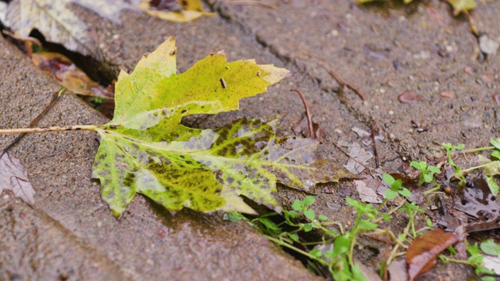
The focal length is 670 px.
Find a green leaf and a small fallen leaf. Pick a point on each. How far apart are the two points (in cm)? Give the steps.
Green leaf: at (200, 152), depth ≈ 34.3 cm
Small fallen leaf: at (69, 74), depth ≈ 40.6 cm
Gap across the image ≈ 9.6 cm
Depth gap = 40.6 - 34.3 = 6.3 cm
Straight-line distance = sqrt(gap across the image^2 + depth gap^2) = sqrt(9.6^2 + 6.3^2) = 11.5 cm
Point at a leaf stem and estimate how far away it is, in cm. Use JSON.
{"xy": [476, 150], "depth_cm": 37.2}
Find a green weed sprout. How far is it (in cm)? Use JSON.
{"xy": [426, 172], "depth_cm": 35.3}
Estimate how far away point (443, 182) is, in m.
0.357
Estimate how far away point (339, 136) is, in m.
0.381
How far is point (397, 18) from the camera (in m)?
0.457
